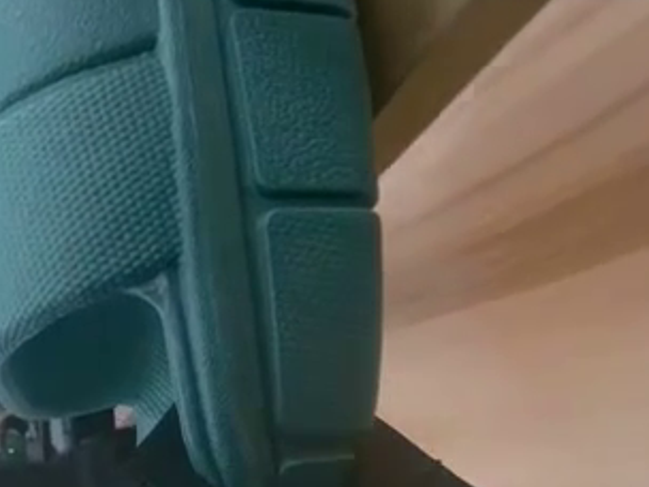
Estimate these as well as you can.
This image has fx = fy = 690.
depth reading for the surface at (289, 381)	2.9in.
distance the surface at (507, 451) to the surface at (86, 122)	11.3in.
distance camera to the surface at (127, 105)	3.0in.
